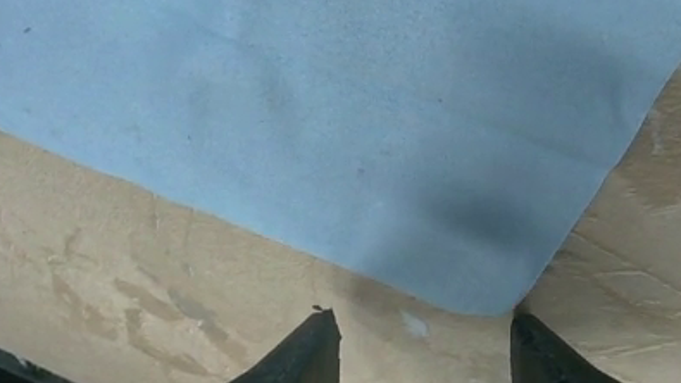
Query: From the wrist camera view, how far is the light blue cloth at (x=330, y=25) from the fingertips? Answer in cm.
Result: 6.8 centimeters
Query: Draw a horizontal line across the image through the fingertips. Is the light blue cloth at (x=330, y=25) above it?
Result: yes
